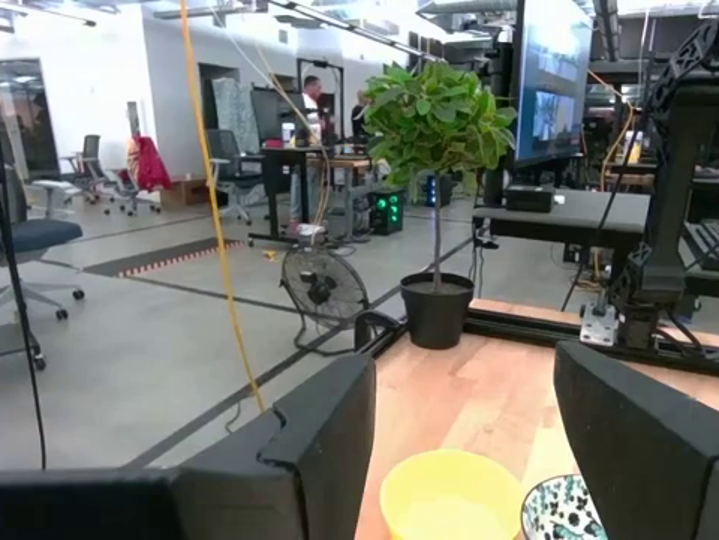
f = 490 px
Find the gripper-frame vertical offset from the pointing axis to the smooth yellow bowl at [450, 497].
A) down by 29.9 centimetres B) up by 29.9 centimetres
A
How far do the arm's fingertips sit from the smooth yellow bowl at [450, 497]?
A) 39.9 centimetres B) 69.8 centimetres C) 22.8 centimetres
A
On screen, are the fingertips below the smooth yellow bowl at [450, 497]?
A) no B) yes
A
